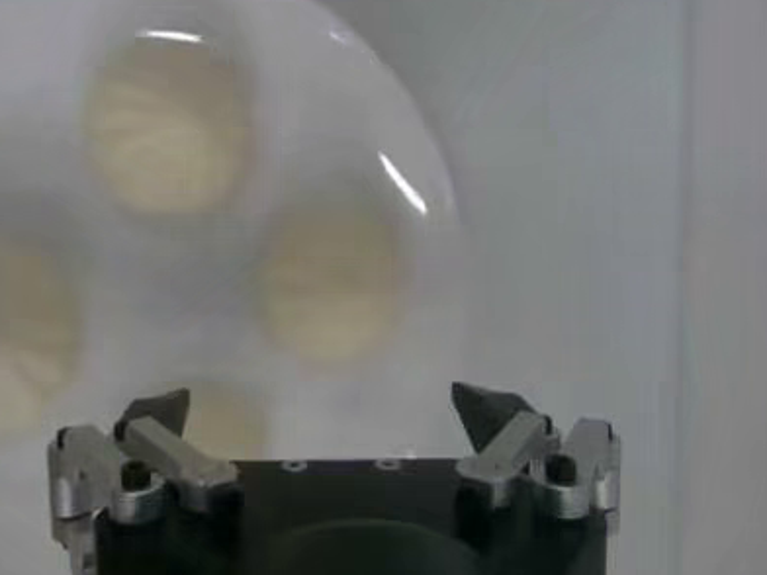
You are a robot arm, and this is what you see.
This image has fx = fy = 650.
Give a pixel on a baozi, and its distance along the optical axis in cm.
(167, 120), 30.6 cm

